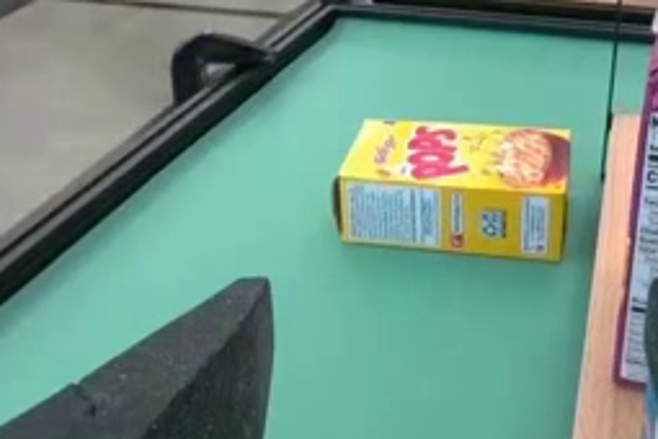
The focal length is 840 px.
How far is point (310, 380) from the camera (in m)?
0.372
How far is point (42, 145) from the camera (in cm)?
205.1
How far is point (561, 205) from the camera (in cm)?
42.1
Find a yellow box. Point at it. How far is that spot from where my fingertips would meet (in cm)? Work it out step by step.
Where the fingertips would meet: at (464, 314), depth ≈ 11.0 cm
Yellow box: at (450, 187), depth ≈ 43.0 cm
Ahead = object depth - fingertip depth = 43.0 - 11.0 = 32.0 cm
Right of the fingertips ≈ 2.3 cm
Down from the fingertips ≈ -0.9 cm
Straight-line distance = √(ahead² + right² + down²) = √(32.0² + 2.3² + (-0.9)²) = 32.1 cm
